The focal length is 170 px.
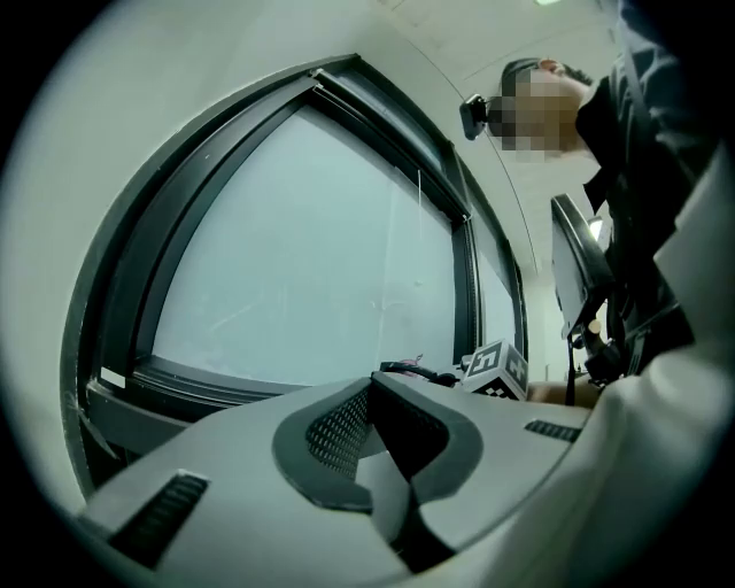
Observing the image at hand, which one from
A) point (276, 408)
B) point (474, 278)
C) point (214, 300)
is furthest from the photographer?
point (474, 278)

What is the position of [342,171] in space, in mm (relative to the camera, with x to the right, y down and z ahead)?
(-68, -321, 395)

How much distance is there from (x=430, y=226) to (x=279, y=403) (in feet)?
2.283

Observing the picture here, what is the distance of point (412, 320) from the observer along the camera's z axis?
47.9 centimetres

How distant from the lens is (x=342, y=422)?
0.075 m

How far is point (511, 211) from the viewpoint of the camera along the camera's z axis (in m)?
1.466

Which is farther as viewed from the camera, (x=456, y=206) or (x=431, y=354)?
(x=456, y=206)

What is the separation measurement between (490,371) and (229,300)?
0.371 meters

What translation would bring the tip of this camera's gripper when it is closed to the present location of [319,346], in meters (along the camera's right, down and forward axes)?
(-0.098, 0.042, 0.195)

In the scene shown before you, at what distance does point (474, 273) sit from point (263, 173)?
0.763 m

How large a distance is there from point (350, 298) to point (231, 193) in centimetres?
30.4

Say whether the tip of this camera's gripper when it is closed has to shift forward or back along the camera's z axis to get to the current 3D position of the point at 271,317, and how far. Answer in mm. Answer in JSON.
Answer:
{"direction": "forward", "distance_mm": 151}

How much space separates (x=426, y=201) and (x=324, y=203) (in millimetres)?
483

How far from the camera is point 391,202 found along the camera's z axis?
0.497m

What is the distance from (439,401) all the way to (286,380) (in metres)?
0.271

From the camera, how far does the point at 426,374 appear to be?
30.1 centimetres

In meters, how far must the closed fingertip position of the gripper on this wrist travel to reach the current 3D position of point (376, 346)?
0.283

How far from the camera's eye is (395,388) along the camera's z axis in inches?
3.34

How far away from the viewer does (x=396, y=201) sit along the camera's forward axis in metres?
0.515

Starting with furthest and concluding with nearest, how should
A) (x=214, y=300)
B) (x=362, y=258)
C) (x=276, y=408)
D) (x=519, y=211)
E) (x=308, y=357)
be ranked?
(x=519, y=211) > (x=362, y=258) > (x=308, y=357) > (x=214, y=300) > (x=276, y=408)

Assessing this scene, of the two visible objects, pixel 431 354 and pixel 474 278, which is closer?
pixel 431 354

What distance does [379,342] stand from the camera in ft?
1.284

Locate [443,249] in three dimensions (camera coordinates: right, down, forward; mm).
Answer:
(308, -184, 669)

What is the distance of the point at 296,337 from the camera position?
282mm

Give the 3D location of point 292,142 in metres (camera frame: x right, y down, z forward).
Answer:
(-0.180, -0.357, 0.311)

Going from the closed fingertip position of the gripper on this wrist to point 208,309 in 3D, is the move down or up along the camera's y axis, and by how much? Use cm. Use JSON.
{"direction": "up", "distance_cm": 3.1}
